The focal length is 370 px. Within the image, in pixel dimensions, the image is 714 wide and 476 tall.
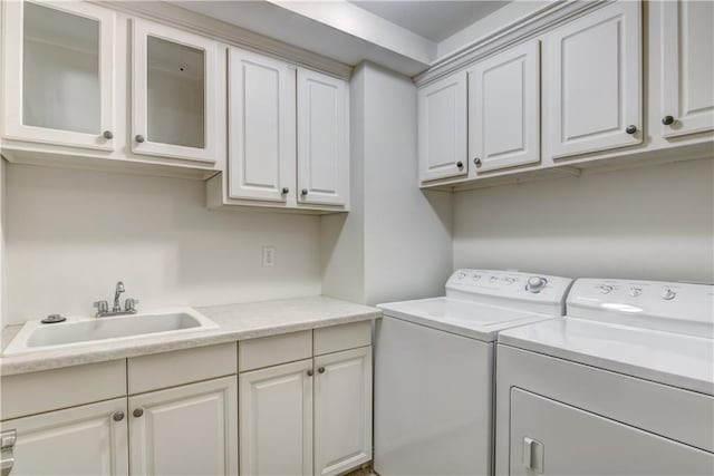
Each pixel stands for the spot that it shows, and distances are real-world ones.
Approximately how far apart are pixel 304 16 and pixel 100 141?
3.34 feet

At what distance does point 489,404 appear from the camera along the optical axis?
1.34 metres

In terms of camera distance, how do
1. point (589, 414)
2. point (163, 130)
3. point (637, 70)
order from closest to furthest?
point (589, 414) < point (637, 70) < point (163, 130)

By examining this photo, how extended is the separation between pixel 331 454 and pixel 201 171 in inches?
58.9

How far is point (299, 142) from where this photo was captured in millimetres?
1950

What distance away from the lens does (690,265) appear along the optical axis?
58.7 inches

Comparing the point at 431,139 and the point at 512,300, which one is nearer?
the point at 512,300

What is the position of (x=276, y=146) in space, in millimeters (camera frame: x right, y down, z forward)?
(-416, -470, 1879)

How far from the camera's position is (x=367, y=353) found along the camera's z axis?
189 cm

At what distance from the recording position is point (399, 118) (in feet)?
7.15

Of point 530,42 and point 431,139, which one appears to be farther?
point 431,139

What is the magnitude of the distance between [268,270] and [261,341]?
0.71 meters

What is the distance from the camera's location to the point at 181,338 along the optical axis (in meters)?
1.34

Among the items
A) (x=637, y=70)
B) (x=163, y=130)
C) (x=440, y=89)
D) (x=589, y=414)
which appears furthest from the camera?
(x=440, y=89)

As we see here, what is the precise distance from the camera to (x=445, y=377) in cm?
151

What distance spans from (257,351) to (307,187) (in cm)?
89

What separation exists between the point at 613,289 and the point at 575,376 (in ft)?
1.93

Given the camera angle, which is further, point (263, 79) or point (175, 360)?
point (263, 79)

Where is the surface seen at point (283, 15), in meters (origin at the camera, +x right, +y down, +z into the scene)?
(-0.33, -1.00, 1.64)

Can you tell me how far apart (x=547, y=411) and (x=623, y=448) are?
209 mm

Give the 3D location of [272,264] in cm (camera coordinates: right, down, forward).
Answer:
(-51, 16, 221)

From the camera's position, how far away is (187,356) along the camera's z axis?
1376 mm

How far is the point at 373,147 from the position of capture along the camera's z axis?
206 centimetres
